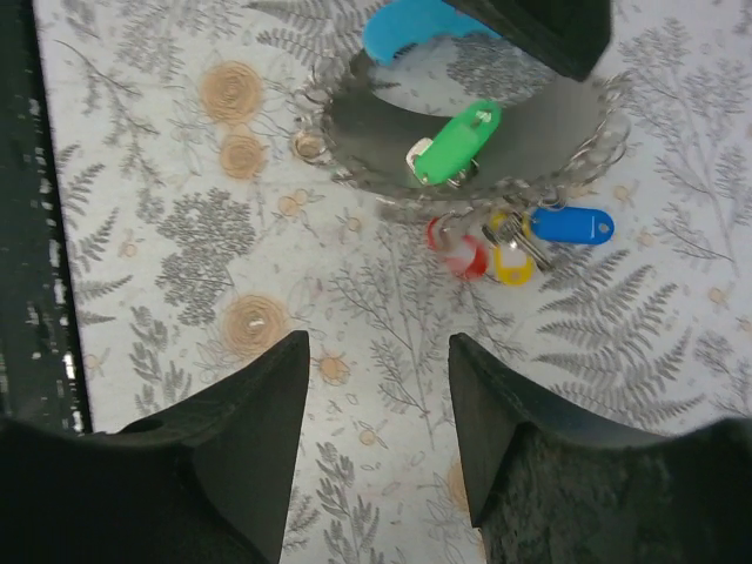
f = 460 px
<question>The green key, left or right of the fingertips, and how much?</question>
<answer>4.5 centimeters to the right</answer>
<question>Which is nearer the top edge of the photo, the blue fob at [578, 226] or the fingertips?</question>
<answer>the blue fob at [578, 226]</answer>
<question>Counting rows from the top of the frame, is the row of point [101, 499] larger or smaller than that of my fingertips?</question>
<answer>larger</answer>
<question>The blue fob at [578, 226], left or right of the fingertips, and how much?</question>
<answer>12.0 centimeters to the right</answer>
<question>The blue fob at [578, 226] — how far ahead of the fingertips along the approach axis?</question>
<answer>12.5 centimeters</answer>
